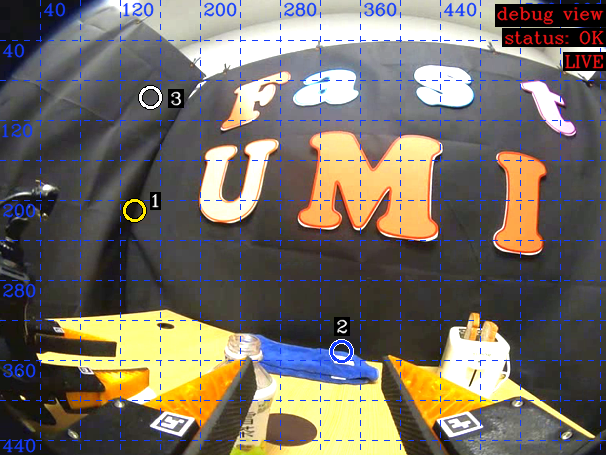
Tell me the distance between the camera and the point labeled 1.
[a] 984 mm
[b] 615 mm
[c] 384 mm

[a]

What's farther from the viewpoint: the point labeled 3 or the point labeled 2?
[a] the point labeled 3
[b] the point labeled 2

[a]

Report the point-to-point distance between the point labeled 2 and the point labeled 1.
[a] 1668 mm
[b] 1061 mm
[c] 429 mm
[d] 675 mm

[b]

